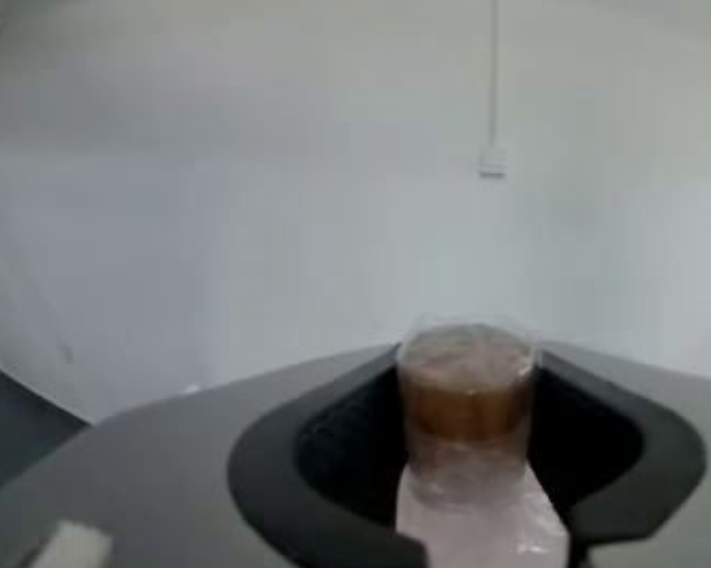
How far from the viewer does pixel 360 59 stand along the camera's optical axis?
99.8 cm

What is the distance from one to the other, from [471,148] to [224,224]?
89.4 cm

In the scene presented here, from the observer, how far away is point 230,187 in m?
1.15

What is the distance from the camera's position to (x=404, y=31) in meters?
0.95

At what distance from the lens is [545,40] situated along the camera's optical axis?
0.85m

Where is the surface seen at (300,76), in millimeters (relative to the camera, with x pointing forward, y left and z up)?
(1049, 239, 709)

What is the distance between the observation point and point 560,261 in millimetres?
976

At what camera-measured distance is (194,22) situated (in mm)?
1105

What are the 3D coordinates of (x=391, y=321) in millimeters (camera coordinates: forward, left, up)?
(1110, -113, -126)

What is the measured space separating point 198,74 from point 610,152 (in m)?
1.62

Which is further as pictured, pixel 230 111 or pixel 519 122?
pixel 230 111

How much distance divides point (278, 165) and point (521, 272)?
902 millimetres

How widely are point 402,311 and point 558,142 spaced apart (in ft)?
2.65

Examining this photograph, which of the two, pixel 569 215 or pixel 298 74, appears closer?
pixel 569 215

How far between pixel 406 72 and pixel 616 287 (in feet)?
3.63

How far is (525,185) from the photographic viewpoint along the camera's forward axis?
3.140 feet

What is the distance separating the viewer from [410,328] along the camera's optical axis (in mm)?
1101

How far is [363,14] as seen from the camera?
97.0 cm

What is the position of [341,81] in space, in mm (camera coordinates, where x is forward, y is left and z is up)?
(1023, 87, 688)

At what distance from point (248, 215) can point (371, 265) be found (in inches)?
17.98
